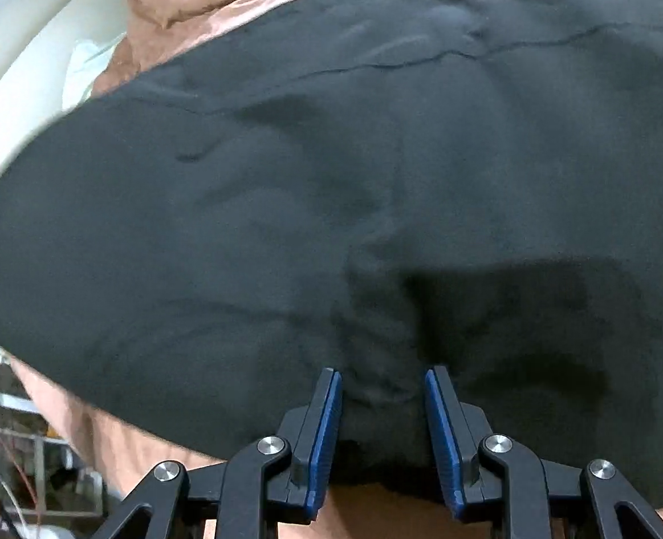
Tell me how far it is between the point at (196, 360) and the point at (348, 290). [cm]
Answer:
7.0
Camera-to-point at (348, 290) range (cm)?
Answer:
13.0
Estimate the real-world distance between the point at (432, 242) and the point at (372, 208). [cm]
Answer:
3.0
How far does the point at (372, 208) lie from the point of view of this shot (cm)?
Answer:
14.2
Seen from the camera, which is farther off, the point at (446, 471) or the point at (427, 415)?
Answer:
point at (427, 415)
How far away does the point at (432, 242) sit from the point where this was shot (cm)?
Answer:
12.6
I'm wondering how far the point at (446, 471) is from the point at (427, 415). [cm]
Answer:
3.3
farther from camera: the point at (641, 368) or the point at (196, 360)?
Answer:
point at (196, 360)
